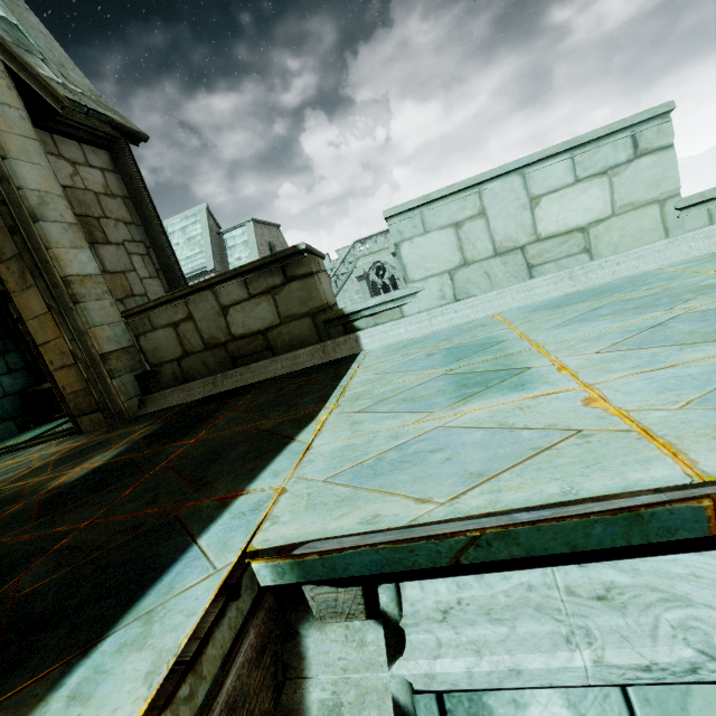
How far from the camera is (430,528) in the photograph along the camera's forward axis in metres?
1.18

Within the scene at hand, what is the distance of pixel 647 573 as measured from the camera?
102cm

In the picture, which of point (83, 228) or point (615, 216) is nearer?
point (615, 216)

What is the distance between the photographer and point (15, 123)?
13.4ft

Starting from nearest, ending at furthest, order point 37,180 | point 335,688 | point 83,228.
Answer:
point 335,688 < point 37,180 < point 83,228

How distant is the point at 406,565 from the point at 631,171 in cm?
383

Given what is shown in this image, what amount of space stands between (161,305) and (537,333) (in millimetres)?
4111

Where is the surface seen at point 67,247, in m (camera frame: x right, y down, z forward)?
(-3.47, -1.32, 4.29)

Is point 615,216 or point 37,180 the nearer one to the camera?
point 615,216

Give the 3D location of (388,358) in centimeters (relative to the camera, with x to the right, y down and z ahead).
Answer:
(26, 0, 307)

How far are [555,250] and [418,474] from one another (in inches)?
122

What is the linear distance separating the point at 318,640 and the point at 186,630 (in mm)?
465

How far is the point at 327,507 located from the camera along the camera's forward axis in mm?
1256

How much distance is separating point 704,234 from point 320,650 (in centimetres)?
419

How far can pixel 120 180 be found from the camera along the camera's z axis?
6.16 m

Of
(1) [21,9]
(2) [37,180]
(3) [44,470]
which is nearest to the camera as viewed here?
(3) [44,470]

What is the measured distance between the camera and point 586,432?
1.18 metres

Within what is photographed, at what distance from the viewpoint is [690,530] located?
2.85 ft

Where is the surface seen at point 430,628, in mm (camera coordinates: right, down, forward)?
(225, 844, 1118)

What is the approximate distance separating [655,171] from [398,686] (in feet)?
13.6

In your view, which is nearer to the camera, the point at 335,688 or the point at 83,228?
the point at 335,688

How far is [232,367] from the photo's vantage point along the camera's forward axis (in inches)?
173

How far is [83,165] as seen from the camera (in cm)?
553
